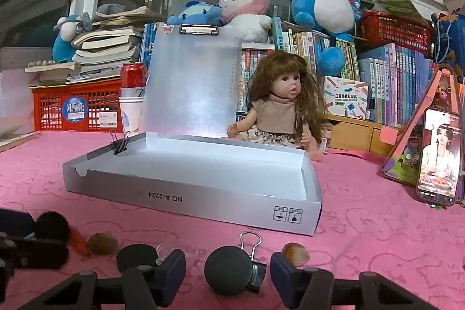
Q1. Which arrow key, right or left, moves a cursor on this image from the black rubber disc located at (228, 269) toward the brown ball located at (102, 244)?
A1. Left.

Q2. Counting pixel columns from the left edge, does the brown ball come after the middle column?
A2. No.

